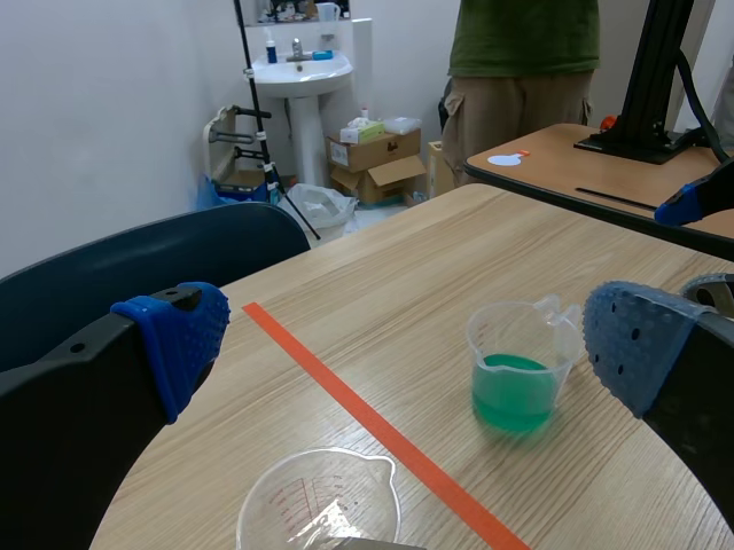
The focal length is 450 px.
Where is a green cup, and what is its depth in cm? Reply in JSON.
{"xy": [518, 379], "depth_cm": 35.3}
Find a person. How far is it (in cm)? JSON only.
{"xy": [528, 69], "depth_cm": 117.5}
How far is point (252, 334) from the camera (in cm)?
53.2
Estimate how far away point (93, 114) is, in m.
1.293
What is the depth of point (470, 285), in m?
0.595
